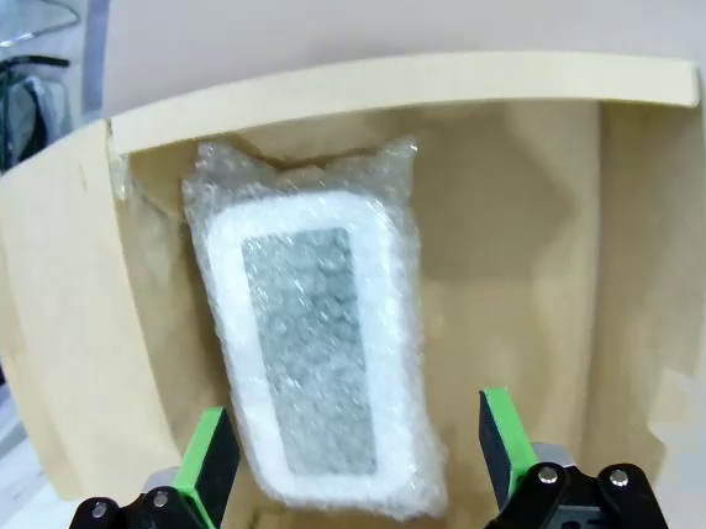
the box floor at [543, 226] depth (meters) ... 0.194
Euclidean distance the wrapped clock at [315, 363] to the box floor at [543, 226] (meters) ... 0.119
depth of the wrapped clock at [315, 363] (meters) ... 0.166
